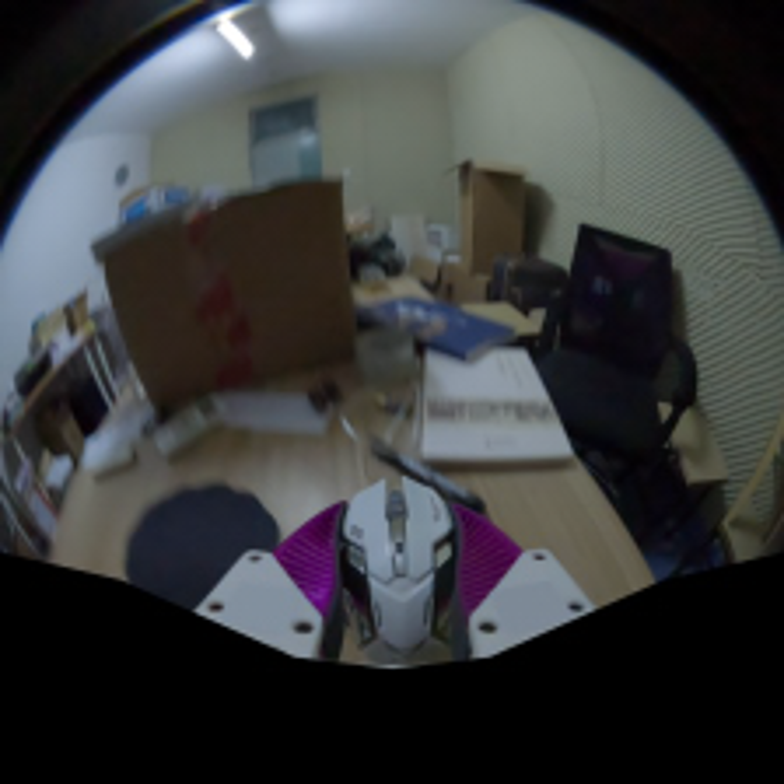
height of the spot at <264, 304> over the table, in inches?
~5.3 inches
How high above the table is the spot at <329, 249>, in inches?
~7.8 inches
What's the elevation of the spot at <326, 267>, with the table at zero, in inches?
~6.7 inches
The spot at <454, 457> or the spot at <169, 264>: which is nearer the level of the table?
The spot at <454, 457>
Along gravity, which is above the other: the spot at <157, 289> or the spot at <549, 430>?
The spot at <157, 289>
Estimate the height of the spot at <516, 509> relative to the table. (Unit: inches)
~0.0 inches
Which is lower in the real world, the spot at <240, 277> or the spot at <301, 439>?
The spot at <301, 439>
